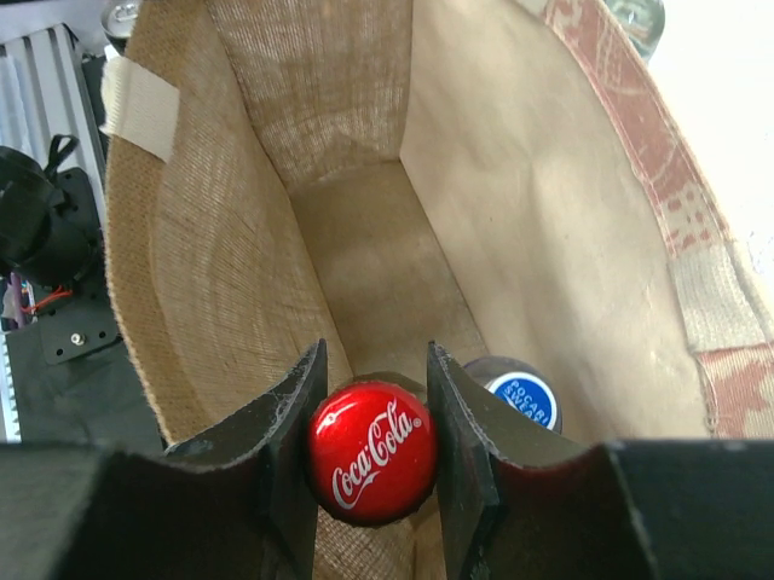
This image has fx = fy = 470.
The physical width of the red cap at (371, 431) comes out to 2.6 centimeters.
